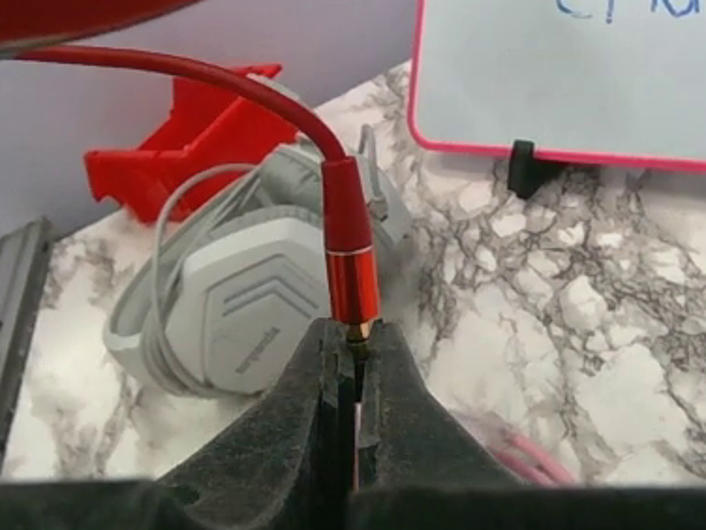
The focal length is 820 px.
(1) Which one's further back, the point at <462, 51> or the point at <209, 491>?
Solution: The point at <462, 51>
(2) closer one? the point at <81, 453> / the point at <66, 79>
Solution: The point at <81, 453>
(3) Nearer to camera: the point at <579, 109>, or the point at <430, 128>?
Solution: The point at <579, 109>
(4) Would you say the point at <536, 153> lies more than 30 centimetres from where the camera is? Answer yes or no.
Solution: Yes
